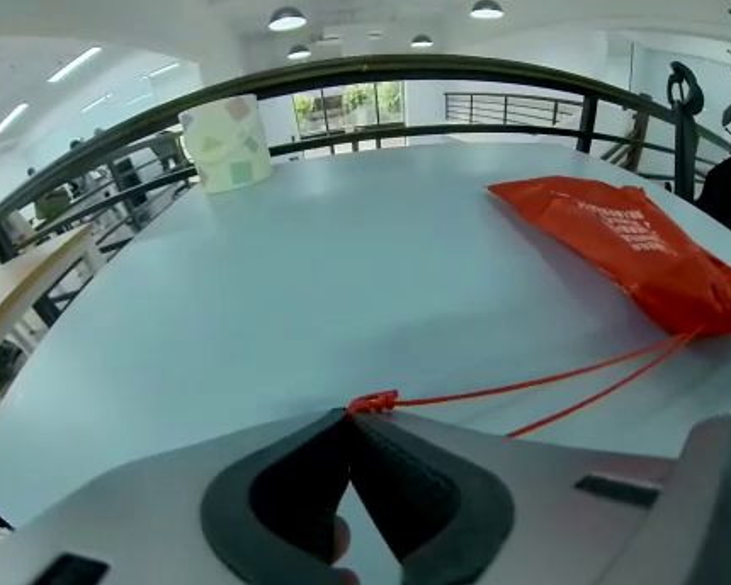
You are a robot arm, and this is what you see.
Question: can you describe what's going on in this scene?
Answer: a gripper is holding the end of a red drawstring attached to a red bag lying on a pale table. a light cylinder with coloured patches stands near the far edge. behind the table there are dark railings, a bright indoor space with hanging lamps, and windows with greenery outside.

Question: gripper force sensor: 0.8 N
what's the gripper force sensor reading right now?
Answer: the gripper force sensor reads 0.8 N.

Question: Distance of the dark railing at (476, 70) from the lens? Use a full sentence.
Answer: The depth at the dark railing at (476, 70) is 62.0 cm.

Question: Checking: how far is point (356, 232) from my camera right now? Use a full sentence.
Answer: Relative to the camera, point (356, 232) sits at a depth of 27.8 cm.

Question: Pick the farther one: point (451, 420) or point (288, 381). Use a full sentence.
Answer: Looking at point (451, 420) and point (288, 381), the one further back is point (288, 381).

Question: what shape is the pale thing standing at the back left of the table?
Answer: roughly a cylinder

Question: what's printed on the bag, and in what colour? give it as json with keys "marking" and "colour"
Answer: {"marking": "several lines of text", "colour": "white"}

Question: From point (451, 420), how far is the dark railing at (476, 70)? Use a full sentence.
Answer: Measured point to point, point (451, 420) and the dark railing at (476, 70) are 95.7 cm apart.

